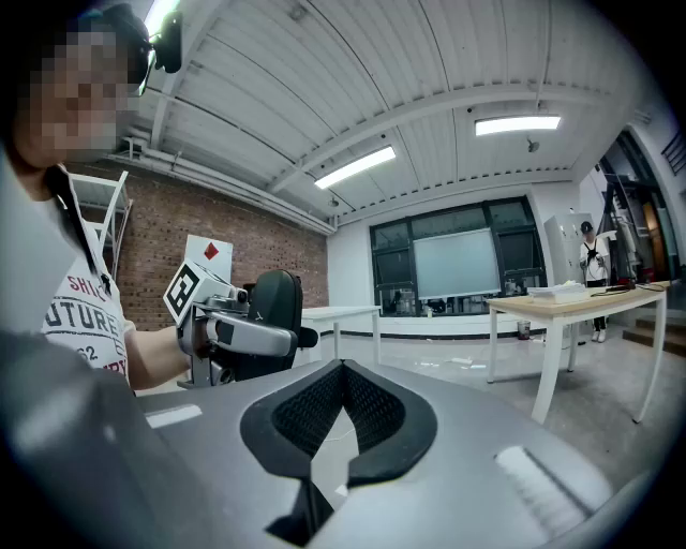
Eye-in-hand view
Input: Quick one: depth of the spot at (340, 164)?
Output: about 225 cm
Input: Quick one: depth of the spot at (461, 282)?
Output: about 273 cm
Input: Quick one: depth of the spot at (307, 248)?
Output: about 383 cm
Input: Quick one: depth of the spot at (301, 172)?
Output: about 219 cm
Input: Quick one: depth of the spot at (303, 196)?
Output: about 307 cm
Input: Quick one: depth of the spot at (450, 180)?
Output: about 245 cm
